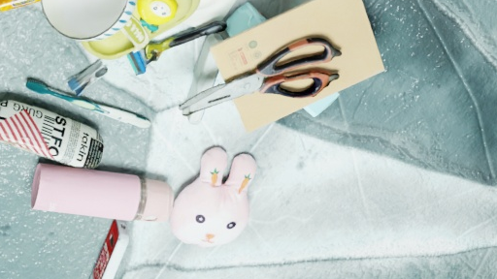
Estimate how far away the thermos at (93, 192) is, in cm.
127.8
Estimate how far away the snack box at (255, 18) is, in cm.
122.4
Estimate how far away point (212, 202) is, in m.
1.30
